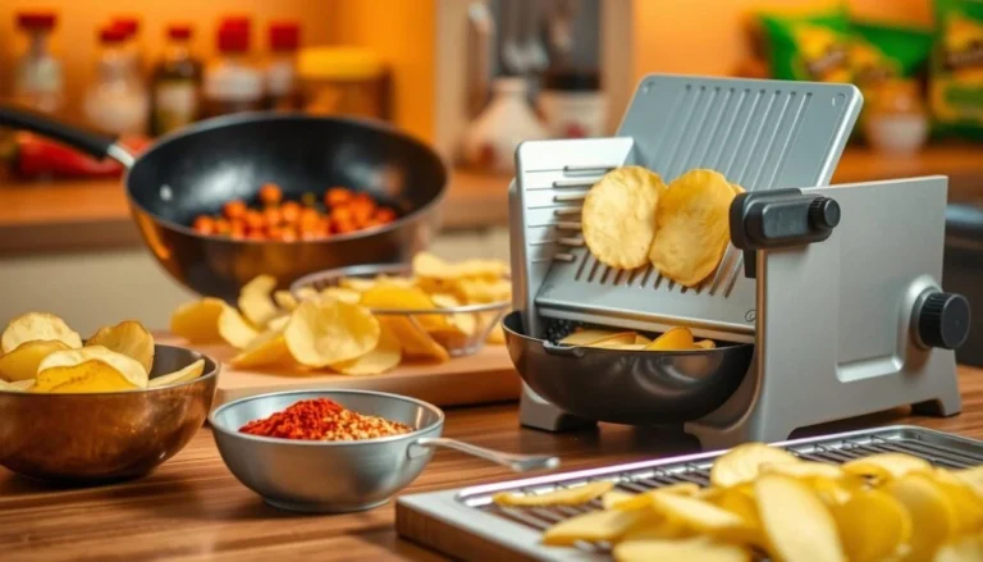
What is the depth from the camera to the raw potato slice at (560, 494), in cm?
119.3
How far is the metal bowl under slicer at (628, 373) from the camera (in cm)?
135.3
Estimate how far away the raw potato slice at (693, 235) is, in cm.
140.0
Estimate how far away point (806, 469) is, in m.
1.166
